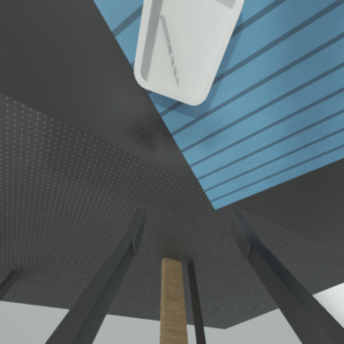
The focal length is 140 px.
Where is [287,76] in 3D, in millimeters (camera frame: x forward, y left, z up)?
(177, -147, 121)

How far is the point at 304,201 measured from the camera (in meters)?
0.293

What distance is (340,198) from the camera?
0.956 ft

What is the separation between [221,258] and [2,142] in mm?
2714

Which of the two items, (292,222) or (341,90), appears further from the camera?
(292,222)

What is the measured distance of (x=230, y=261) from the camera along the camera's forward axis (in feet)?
6.948

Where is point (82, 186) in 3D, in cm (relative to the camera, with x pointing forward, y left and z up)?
(130.6, 84.2, -13.5)

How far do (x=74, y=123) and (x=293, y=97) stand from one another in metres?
0.305

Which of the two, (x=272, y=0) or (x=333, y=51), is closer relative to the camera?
(x=272, y=0)

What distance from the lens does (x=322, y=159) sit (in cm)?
24.1

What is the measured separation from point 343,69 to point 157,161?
10.63 inches

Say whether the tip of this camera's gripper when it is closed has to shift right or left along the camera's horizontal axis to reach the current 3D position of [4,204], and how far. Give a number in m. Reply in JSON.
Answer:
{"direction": "left", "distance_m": 1.678}

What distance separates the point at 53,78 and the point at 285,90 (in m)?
0.295

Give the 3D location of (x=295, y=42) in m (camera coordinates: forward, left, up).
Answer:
(0.160, -0.142, 0.148)

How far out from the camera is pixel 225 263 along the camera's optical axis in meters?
2.141

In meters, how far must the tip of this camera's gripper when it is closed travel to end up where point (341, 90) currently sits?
0.269

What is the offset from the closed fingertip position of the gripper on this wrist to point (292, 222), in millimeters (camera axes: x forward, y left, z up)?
(209, -271, -82)

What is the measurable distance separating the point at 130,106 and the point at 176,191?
1.224 meters

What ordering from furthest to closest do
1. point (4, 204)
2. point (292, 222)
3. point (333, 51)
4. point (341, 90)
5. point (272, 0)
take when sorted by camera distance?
1. point (4, 204)
2. point (292, 222)
3. point (341, 90)
4. point (333, 51)
5. point (272, 0)

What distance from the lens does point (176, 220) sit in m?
1.593

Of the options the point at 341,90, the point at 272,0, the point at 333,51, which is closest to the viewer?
the point at 272,0

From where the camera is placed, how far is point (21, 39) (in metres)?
0.151

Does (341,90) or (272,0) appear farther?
(341,90)

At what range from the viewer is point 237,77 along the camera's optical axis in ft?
0.576

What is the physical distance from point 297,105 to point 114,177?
129.0cm

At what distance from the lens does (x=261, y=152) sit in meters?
0.230

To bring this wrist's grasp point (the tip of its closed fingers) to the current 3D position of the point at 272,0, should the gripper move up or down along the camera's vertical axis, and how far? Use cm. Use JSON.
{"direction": "up", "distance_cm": 21.3}
